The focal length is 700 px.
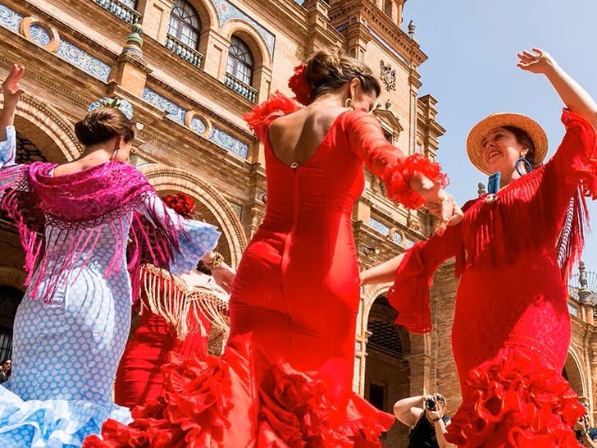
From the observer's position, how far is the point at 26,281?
9.71 ft

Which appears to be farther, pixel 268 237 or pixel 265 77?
pixel 265 77

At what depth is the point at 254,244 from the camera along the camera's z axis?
2108 millimetres

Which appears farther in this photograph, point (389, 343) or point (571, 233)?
point (389, 343)

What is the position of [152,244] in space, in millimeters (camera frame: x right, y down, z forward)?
(-602, 86, 3062)

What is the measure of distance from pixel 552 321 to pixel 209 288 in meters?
1.84

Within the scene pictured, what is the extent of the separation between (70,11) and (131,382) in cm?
1179

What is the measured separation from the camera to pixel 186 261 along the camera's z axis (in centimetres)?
311

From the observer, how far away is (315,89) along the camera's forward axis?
7.92 ft

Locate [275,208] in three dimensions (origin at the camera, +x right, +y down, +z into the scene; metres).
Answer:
(-0.06, -0.05, 2.16)

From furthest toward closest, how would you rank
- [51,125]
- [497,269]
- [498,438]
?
1. [51,125]
2. [497,269]
3. [498,438]

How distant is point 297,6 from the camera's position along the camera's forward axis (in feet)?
60.6

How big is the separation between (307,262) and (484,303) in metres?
0.58

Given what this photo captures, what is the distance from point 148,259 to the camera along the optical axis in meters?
3.15

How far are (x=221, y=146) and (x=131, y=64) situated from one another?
2.28 metres

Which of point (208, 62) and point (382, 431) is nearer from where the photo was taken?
point (382, 431)

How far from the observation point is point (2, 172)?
309cm

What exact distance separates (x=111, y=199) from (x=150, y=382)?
0.85 metres

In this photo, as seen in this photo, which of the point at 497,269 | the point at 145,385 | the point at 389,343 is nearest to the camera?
the point at 497,269

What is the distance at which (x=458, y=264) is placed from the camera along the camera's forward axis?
252 centimetres

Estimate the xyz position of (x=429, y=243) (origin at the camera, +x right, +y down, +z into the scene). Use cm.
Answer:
(48, 7, 252)

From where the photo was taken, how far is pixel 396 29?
2080cm

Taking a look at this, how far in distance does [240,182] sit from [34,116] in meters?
4.17
